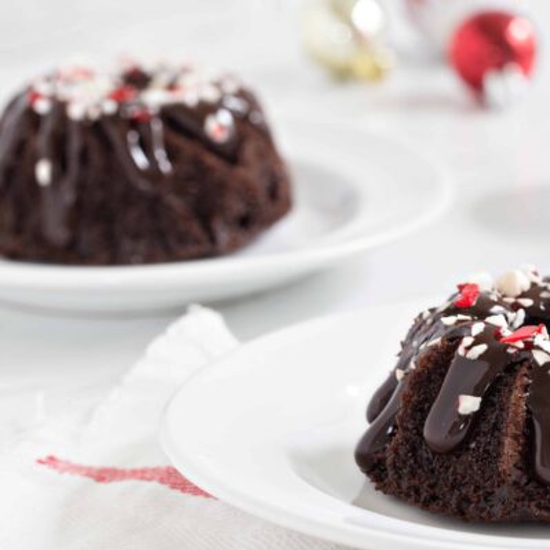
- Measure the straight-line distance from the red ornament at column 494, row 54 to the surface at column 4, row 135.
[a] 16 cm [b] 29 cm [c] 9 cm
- b
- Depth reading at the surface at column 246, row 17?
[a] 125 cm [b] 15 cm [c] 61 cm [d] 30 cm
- a
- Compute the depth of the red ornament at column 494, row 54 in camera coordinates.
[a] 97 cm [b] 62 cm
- a
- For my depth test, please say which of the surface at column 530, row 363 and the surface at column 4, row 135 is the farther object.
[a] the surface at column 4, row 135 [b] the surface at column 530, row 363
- a
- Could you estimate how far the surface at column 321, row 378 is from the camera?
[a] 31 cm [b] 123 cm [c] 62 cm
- c
